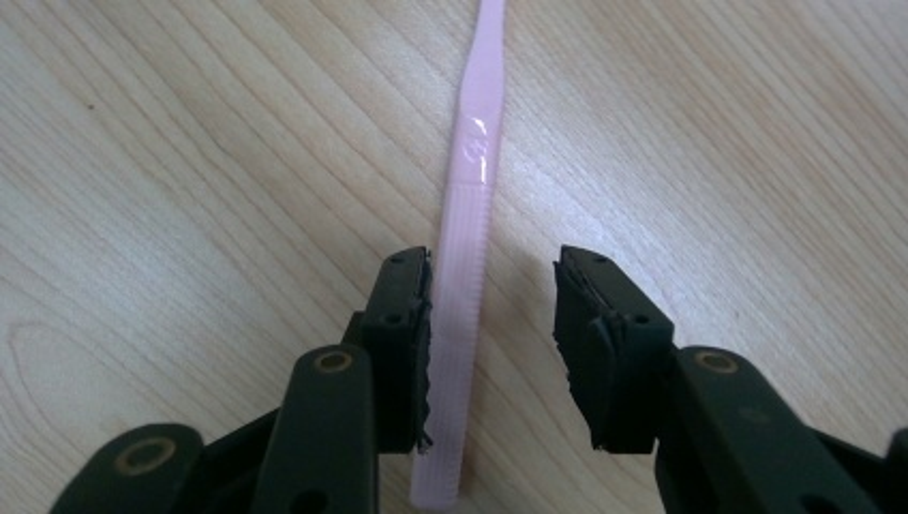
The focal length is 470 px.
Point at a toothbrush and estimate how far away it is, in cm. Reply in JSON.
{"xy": [459, 262], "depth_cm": 12.6}
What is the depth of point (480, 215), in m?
0.125
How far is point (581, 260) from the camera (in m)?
0.092
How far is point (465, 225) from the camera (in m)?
0.125
